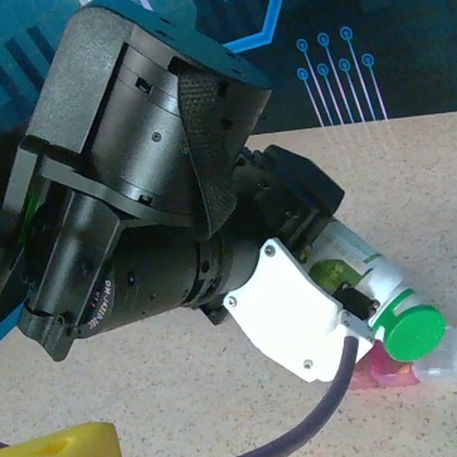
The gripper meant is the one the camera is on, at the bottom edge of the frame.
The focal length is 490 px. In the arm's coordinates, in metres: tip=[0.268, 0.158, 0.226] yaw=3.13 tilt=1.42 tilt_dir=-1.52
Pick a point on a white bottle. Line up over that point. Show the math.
White bottle: pixel (364, 275)
Going straight down, the gripper lands: below the picture
Offset right in the picture: about 0.005 m
Offset up in the picture: about 0.173 m
Picture right, in the arm's axes = (cos(yaw), sin(yaw)) = (cos(3.13), sin(3.13)) = (-1.000, 0.012)
Picture up, in the arm's axes = (-sin(yaw), cos(yaw)) = (-0.012, -1.000)
Move = offset right * picture right + offset up * picture up = 0.005 * (-1.000, 0.012) + 0.173 * (-0.012, -1.000) = (-0.007, -0.173) m
New position = tip + move = (0.268, 0.158) + (-0.007, -0.173) = (0.261, -0.015) m
Length of the move = sqrt((-0.007)^2 + (-0.173)^2) = 0.173 m
Lined up already (within 0.02 m)? 0.173 >= 0.02, so no
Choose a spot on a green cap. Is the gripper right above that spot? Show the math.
Green cap: pixel (413, 332)
Going straight down, the gripper lands: below the picture
Offset right in the picture: about 0.020 m
Offset up in the picture: about 0.156 m
Picture right, in the arm's axes = (cos(yaw), sin(yaw)) = (cos(3.13), sin(3.13)) = (-1.000, 0.012)
Picture up, in the arm's axes = (-sin(yaw), cos(yaw)) = (-0.012, -1.000)
Move = offset right * picture right + offset up * picture up = 0.020 * (-1.000, 0.012) + 0.156 * (-0.012, -1.000) = (-0.022, -0.156) m
New position = tip + move = (0.268, 0.158) + (-0.022, -0.156) = (0.246, 0.002) m
Length of the move = sqrt((-0.022)^2 + (-0.156)^2) = 0.158 m
Lined up (within 0.02 m)? 0.158 >= 0.02, so no
